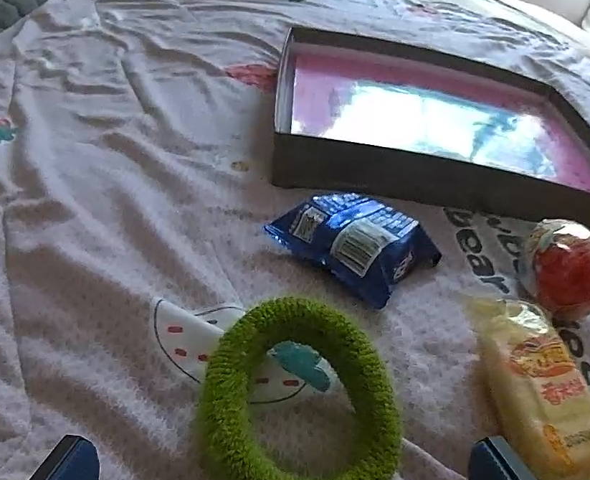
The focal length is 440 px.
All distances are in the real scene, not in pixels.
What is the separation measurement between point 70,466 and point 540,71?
2.172 feet

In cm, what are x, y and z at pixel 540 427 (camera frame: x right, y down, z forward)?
(9.1, 6.5, 13.3)

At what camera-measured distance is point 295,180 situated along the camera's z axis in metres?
0.278

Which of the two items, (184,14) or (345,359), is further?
(184,14)

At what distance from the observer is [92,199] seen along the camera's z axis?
0.236 m

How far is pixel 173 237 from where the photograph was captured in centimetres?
21.9

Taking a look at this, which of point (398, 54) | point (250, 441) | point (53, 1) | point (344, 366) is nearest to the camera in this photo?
point (250, 441)

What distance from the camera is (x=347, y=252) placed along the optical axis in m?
0.209

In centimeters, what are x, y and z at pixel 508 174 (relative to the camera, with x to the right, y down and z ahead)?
(14.0, -4.7, 26.7)

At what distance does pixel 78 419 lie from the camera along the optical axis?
0.142 m

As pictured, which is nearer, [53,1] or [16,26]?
[16,26]

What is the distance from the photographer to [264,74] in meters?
0.399

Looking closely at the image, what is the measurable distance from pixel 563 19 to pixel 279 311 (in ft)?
5.821

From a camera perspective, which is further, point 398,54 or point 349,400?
point 398,54

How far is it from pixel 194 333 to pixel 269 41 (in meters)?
0.385

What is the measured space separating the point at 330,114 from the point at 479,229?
14.8cm

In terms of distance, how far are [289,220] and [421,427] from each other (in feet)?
0.393

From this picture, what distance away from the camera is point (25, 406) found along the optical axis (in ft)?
0.464

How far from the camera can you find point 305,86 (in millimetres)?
378

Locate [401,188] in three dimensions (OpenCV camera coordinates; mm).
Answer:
(68, -34, 278)

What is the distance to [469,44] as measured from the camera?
1.796 ft

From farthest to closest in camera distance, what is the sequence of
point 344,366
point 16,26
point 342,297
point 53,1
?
point 53,1 > point 16,26 > point 342,297 > point 344,366

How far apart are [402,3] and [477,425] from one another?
0.767 metres
